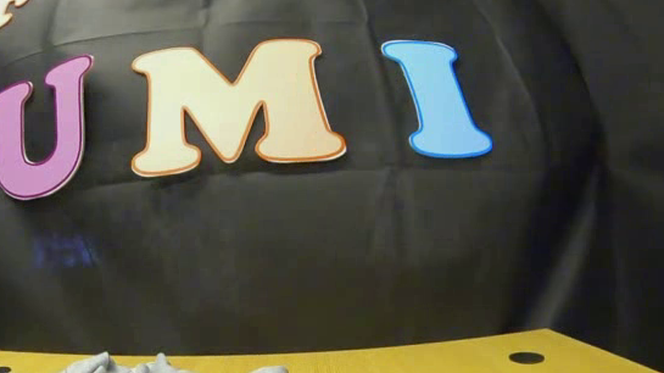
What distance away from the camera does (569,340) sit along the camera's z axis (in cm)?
56.5

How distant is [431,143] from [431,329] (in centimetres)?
37.2

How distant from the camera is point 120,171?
0.63 m

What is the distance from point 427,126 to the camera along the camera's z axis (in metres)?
0.71

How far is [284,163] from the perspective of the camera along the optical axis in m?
0.66

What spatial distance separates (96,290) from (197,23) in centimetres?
63.9

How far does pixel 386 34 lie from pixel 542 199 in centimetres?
46.7

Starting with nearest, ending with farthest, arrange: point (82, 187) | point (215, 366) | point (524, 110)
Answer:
point (215, 366) < point (82, 187) < point (524, 110)

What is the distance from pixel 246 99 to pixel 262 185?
183 mm

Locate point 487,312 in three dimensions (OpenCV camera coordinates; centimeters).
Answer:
(30.0, 23.7, 65.4)

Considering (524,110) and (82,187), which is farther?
(524,110)

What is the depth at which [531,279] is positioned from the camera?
676 mm

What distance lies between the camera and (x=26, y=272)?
0.58 meters

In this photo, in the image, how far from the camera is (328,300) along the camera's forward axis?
624 millimetres

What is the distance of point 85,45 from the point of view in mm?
677

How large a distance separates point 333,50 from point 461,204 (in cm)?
39.5

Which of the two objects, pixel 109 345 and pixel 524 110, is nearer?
pixel 109 345

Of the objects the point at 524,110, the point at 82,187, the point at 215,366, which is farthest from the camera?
the point at 524,110

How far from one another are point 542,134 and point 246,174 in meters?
0.61

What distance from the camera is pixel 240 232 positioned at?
2.066 ft

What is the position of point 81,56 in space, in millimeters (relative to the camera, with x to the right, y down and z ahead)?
(-483, -354, 665)

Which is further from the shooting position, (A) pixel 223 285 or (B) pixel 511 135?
(B) pixel 511 135

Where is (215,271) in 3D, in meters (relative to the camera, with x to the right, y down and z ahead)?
(-0.193, 0.157, 0.616)
